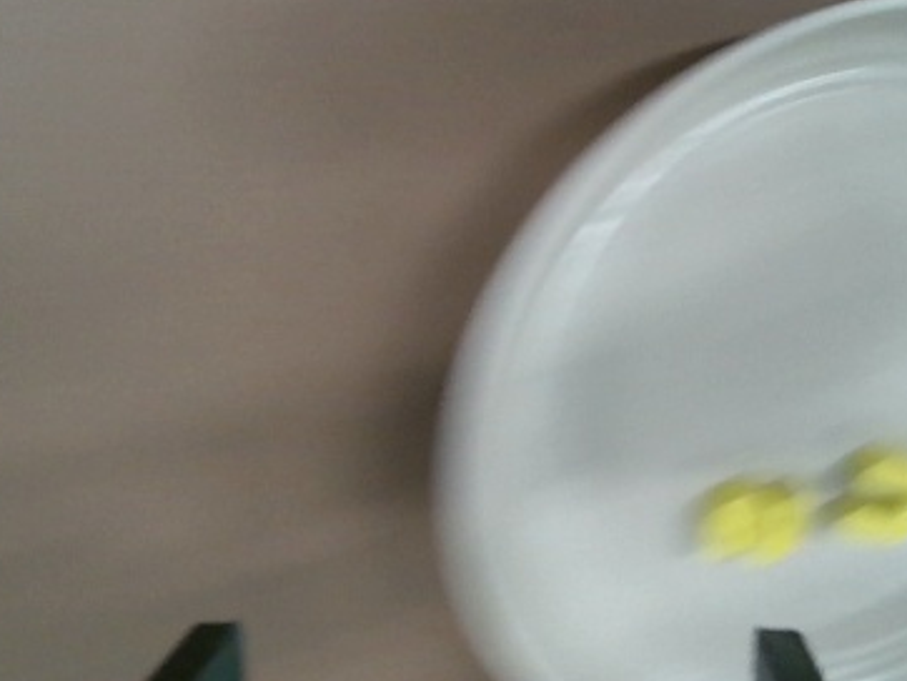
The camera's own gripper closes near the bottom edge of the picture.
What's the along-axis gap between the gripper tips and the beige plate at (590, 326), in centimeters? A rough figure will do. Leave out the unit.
5
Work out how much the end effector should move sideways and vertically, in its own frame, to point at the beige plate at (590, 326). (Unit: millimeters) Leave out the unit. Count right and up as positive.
(16, 50)
